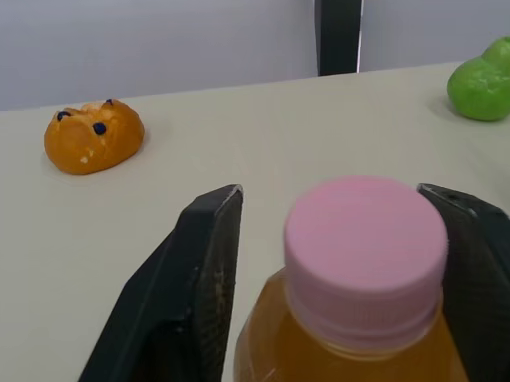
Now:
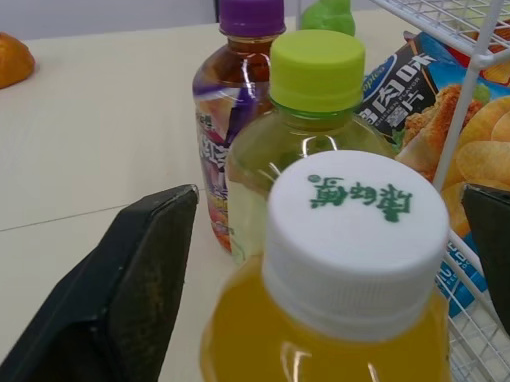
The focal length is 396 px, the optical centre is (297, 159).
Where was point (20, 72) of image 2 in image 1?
[131, 147]
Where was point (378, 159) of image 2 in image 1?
moved
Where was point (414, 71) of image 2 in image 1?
out of view
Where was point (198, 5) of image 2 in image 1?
[302, 49]
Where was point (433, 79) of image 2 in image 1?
out of view
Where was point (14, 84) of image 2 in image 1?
[124, 160]
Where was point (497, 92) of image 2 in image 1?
out of view
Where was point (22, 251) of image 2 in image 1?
out of view
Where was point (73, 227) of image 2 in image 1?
out of view
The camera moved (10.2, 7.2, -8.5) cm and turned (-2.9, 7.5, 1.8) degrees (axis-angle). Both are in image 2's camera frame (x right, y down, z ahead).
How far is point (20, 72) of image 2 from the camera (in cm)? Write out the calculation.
In image 1: (131, 147)
Lens distortion: small
Without the rotation = (131, 147) rotated by (2.9, -7.5, -1.8) degrees = (65, 132)
Disparity in y = 132 − 72 = 60 px
Pixels from centre = 132 − 159 = -27 px
Depth = (focal length × move down − pixels from centre × move ahead) ÷ disparity = (396 × 7.2 − (-27) × (-8.5)) ÷ 60 = (2851.2 − 229.5) ÷ 60 = 2621.7 ÷ 60 = 43.7 cm
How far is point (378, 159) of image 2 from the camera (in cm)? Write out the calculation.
In image 1: it moved, so can't triangulate
Estimated depth ≈ 8.2 cm
